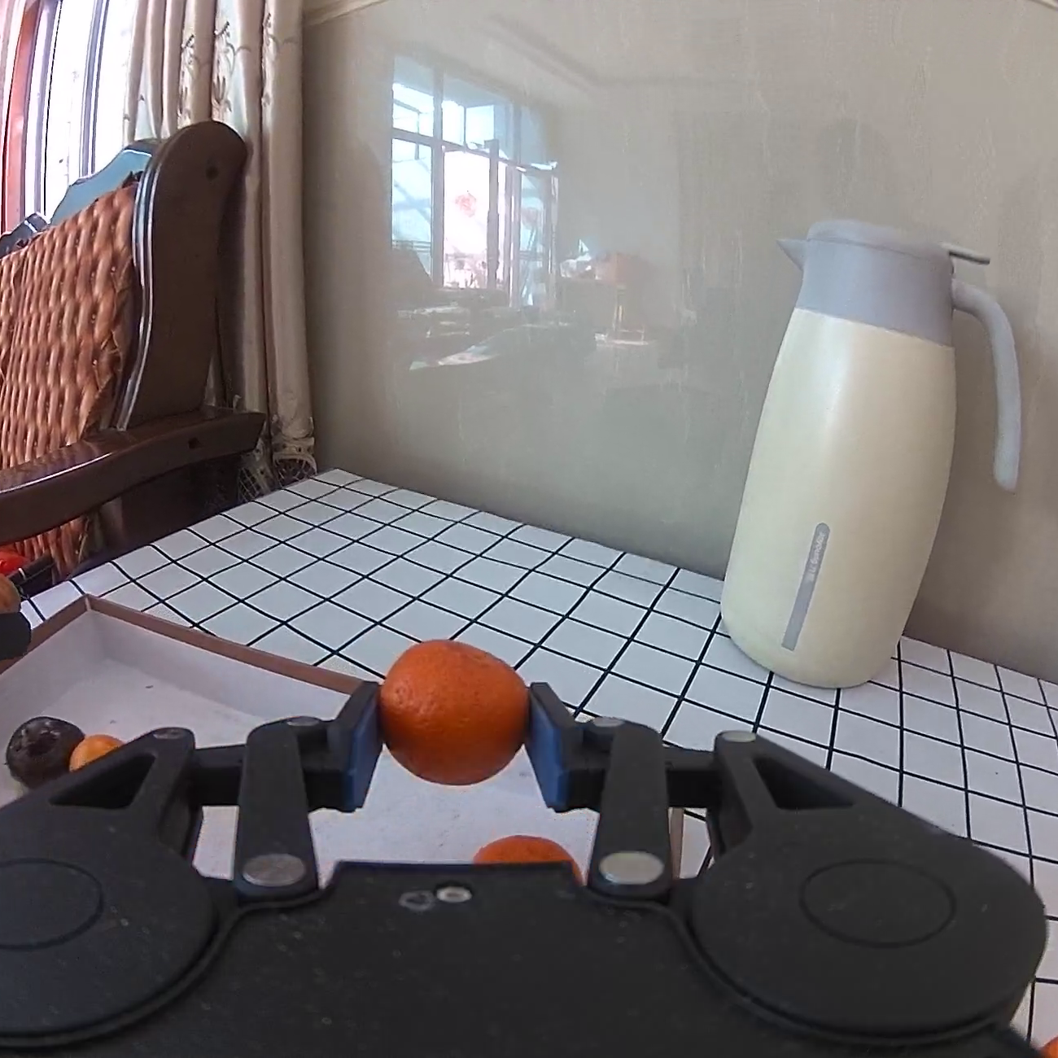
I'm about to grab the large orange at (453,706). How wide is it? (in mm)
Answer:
approx. 32 mm
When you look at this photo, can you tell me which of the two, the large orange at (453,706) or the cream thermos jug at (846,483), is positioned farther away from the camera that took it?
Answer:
the cream thermos jug
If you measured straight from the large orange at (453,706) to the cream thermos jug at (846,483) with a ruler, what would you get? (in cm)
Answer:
approx. 26.6 cm
